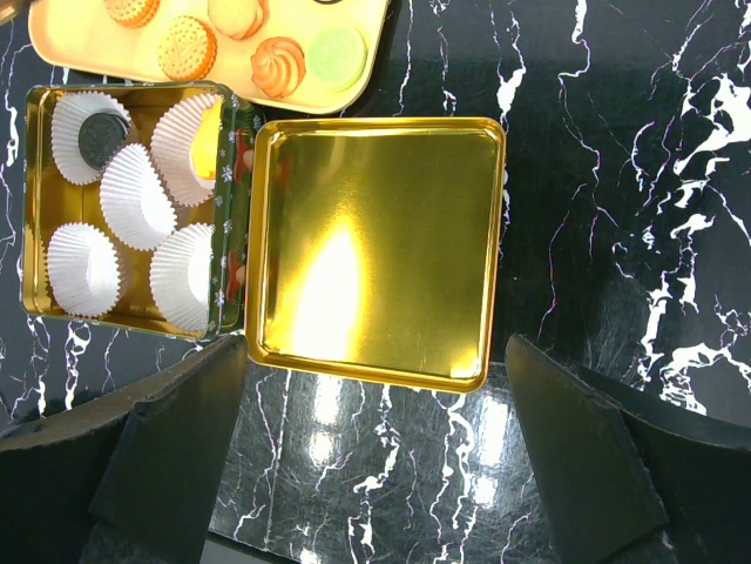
If a person looks straight into the lens, is the lid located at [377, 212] on their right side relative to the orange cookie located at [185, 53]?
=> no
Suppose the orange cookie gets bumped rightward in the photo. Does that move it toward the centre?
=> yes
